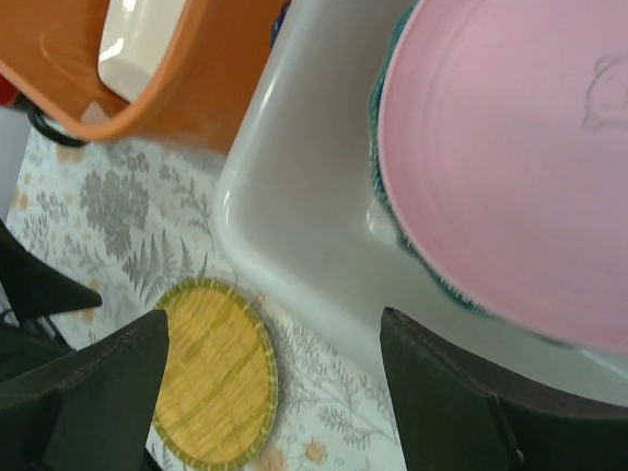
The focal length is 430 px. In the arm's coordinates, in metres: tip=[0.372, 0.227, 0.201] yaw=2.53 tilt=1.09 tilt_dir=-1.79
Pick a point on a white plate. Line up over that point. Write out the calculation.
White plate: pixel (140, 22)
Spot straight below the gripper: (355, 314)
Error right in the picture ≈ -0.223 m
Error up in the picture ≈ 0.252 m
Picture right, in the arm's axes = (cos(yaw), sin(yaw)) = (cos(2.53), sin(2.53)) = (-0.819, 0.574)
Picture up, in the arm's axes = (-sin(yaw), cos(yaw)) = (-0.574, -0.819)
Move = error right * picture right + error up * picture up = -0.223 * (-0.819, 0.574) + 0.252 * (-0.574, -0.819) = (0.038, -0.334) m
Target = tip + move = (0.372, 0.227) + (0.038, -0.334) = (0.410, -0.107) m
Length of the move = sqrt(0.038^2 + (-0.334)^2) = 0.336 m
Lined up already (within 0.02 m)? 0.336 >= 0.02, so no
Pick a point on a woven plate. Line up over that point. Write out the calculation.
Woven plate: pixel (218, 395)
Spot straight below the gripper: (355, 314)
Error right in the picture ≈ -0.201 m
Error up in the picture ≈ -0.083 m
Picture right, in the arm's axes = (cos(yaw), sin(yaw)) = (cos(2.53), sin(2.53)) = (-0.819, 0.574)
Picture up, in the arm's axes = (-sin(yaw), cos(yaw)) = (-0.574, -0.819)
Move = error right * picture right + error up * picture up = -0.201 * (-0.819, 0.574) + (-0.083) * (-0.574, -0.819) = (0.212, -0.047) m
Target = tip + move = (0.372, 0.227) + (0.212, -0.047) = (0.584, 0.180) m
Length of the move = sqrt(0.212^2 + (-0.047)^2) = 0.217 m
Lined up already (within 0.02 m)? 0.217 >= 0.02, so no
